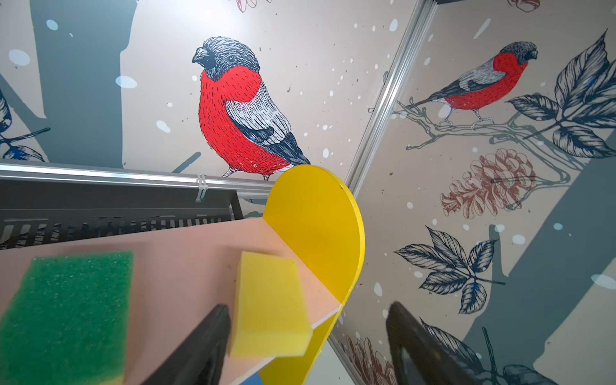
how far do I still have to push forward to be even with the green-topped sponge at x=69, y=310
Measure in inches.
1.7
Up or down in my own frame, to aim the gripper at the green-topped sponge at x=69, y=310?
down
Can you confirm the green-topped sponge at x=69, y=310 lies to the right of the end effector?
nope
